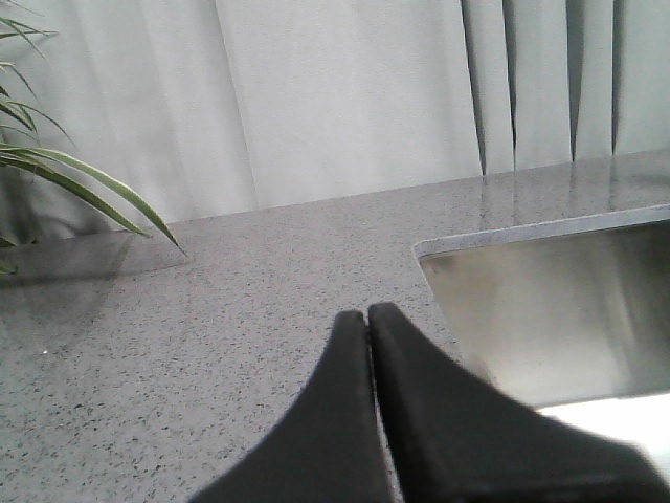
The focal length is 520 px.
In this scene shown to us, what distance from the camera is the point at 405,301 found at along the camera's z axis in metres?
0.394

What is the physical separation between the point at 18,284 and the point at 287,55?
391 millimetres

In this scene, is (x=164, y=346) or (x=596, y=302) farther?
(x=596, y=302)

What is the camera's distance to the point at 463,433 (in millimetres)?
64

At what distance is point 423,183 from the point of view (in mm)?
669

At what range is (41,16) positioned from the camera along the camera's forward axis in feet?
1.949

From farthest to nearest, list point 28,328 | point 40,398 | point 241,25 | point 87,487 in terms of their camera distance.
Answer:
point 241,25 > point 28,328 > point 40,398 > point 87,487

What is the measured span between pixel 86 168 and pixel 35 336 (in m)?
0.165

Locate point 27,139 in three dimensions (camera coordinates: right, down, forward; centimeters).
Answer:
(-36.3, -10.9, 64.5)

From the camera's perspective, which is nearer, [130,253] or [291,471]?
[291,471]

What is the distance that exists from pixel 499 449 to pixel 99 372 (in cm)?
36.7

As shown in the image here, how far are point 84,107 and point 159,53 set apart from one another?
116 millimetres

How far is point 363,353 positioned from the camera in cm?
10.2

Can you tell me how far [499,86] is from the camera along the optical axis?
0.621m

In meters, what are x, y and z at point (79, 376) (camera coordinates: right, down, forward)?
(-0.171, 0.105, 0.369)

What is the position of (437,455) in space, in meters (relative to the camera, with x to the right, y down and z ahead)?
(0.013, 0.026, 0.060)

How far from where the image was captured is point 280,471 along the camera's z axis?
2.43 inches

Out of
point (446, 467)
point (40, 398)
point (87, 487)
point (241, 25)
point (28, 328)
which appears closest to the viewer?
point (446, 467)

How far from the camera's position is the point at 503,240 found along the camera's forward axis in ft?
1.537

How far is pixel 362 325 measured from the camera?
0.115 m

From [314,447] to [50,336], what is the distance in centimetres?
43.6

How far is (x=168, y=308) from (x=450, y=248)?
0.841 ft
